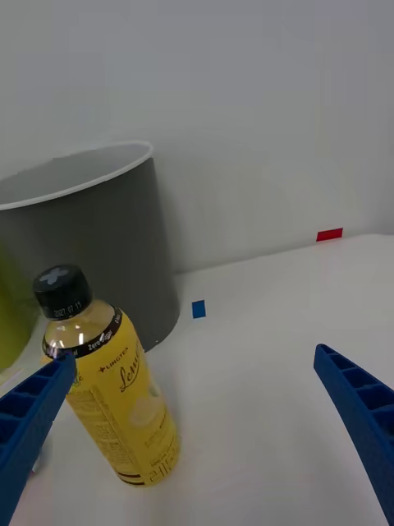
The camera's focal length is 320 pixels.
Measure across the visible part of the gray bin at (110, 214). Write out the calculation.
Physical span ≈ 15.9 cm
Edge pixels: (21, 266), (165, 241)
Span in pixels = sqrt((165 - 21)^2 + (266 - 241)^2) = 146 px
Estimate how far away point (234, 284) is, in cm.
49.8
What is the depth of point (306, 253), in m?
0.531
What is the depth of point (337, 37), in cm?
38.5
